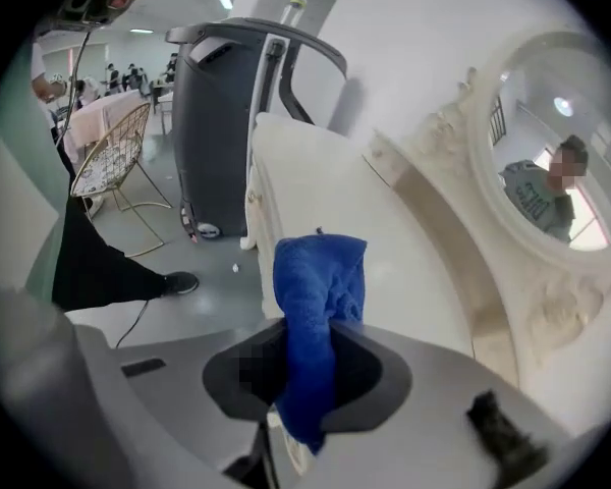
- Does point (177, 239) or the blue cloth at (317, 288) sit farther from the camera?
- point (177, 239)
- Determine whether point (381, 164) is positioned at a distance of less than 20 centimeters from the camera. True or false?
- false
